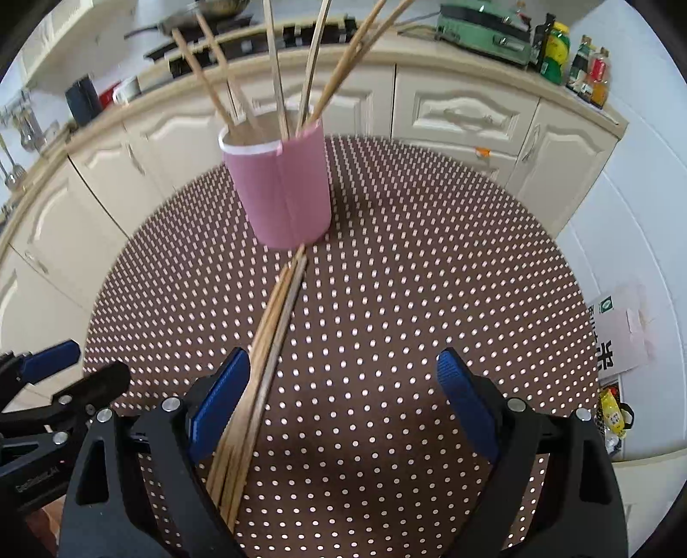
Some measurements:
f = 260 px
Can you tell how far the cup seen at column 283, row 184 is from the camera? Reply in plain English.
The camera is 177 millimetres from the cup seen at column 283, row 184.

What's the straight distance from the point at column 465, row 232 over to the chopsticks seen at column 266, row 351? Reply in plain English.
Approximately 216 millimetres.

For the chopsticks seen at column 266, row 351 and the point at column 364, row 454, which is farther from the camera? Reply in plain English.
The more distant is the chopsticks seen at column 266, row 351.

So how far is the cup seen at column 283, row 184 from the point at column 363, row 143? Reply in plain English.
It comes to 210 millimetres.

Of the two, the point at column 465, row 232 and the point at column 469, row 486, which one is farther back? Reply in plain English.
The point at column 465, row 232, by depth.

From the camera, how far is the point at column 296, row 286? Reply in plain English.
Somewhere near 219 millimetres.

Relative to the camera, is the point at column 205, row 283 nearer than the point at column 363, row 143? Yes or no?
yes

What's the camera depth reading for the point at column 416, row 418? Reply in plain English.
The camera is 164 millimetres from the point at column 416, row 418.

